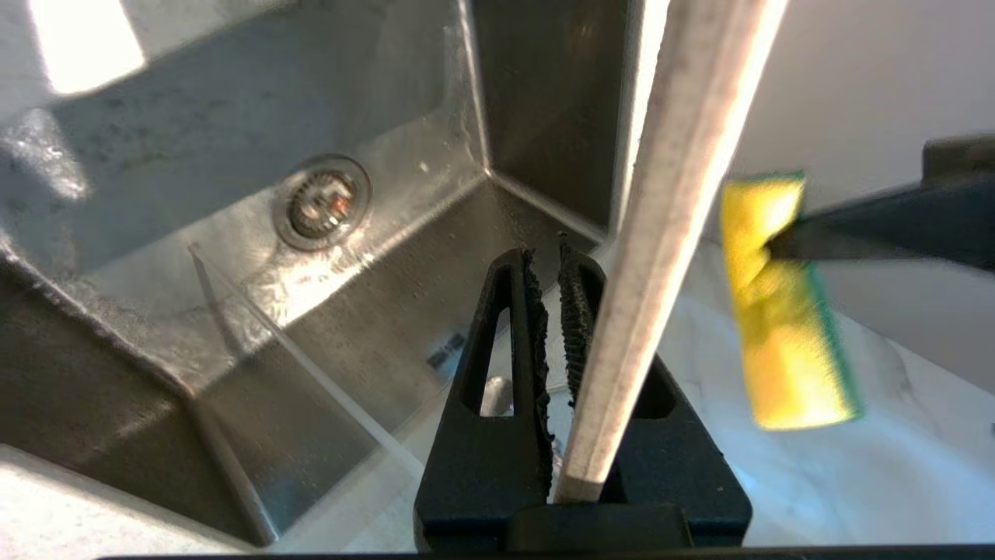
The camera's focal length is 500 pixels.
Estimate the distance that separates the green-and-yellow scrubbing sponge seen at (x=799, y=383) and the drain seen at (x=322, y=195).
approx 0.494 metres
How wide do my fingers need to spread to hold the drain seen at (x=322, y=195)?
Close to 0.114 metres.
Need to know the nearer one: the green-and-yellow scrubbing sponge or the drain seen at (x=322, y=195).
Closer: the green-and-yellow scrubbing sponge
